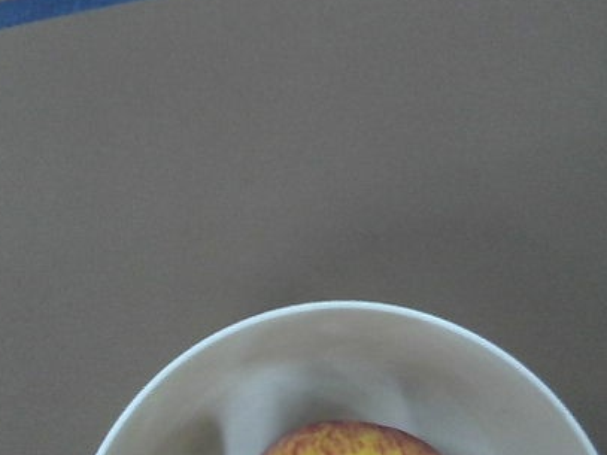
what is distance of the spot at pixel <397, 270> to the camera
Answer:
about 206 millimeters
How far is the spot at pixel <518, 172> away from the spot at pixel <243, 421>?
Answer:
about 109 millimeters
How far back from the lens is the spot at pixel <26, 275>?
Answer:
about 207 millimeters
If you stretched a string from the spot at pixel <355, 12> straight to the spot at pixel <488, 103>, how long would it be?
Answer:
about 51 millimeters
